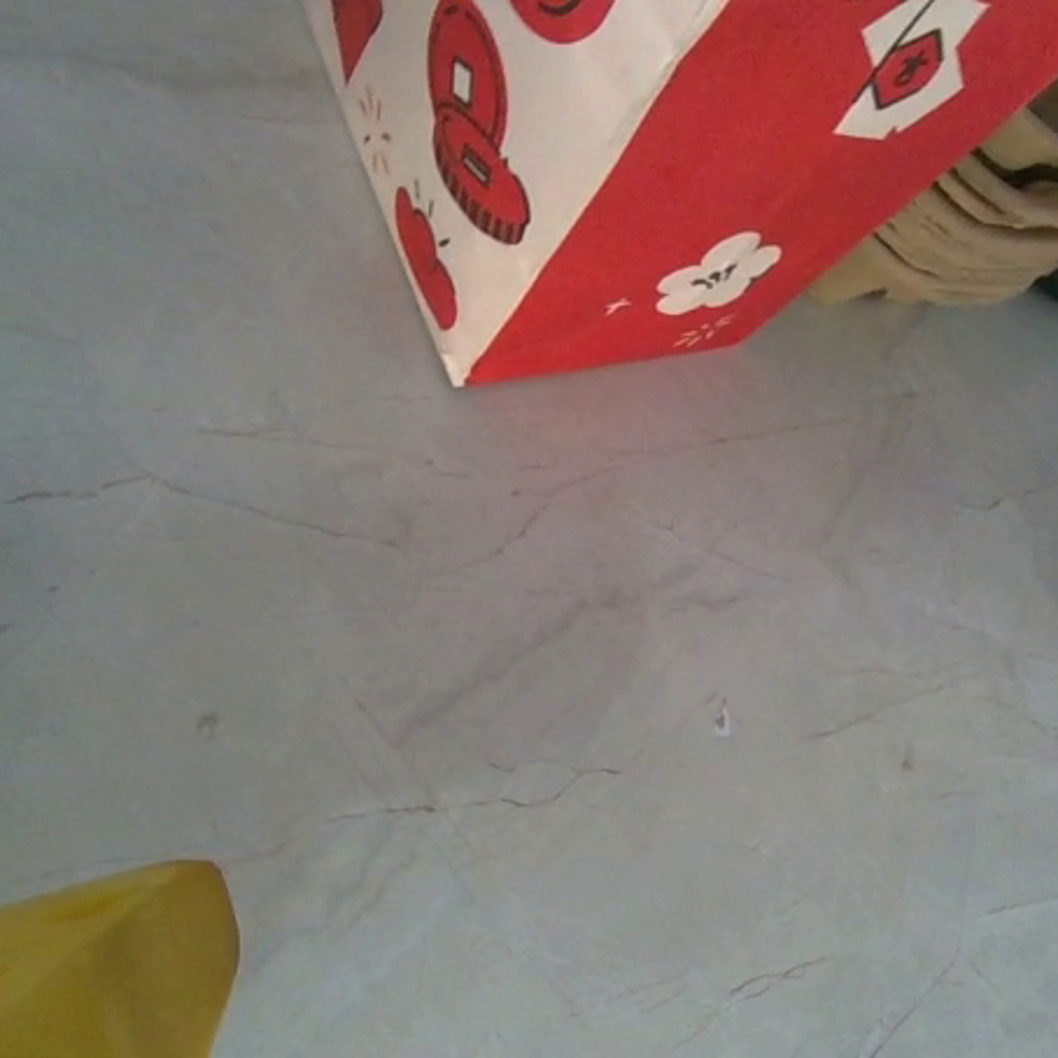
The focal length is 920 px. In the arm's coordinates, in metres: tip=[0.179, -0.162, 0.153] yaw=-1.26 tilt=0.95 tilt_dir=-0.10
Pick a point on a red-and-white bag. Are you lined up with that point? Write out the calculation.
Red-and-white bag: at (616, 180)
Spot straight below the gripper: (348, 926)
Offset right in the picture ≈ 0.017 m
Offset up in the picture ≈ 0.142 m
Picture right, in the arm's axes = (cos(yaw), sin(yaw)) = (cos(-1.26), sin(-1.26)) = (0.306, -0.952)
Picture up, in the arm's axes = (-sin(yaw), cos(yaw)) = (0.952, 0.306)
Move = offset right × picture right + offset up × picture up = 0.017 × (0.306, -0.952) + 0.142 × (0.952, 0.306) = (0.140, 0.027) m
Goal = tip + move = (0.179, -0.162) + (0.140, 0.027) = (0.319, -0.135) m
Distance to move = √(0.140² + 0.027²) = 0.143 m
Lined up (within 0.02 m)? 0.143 ≥ 0.02, so no
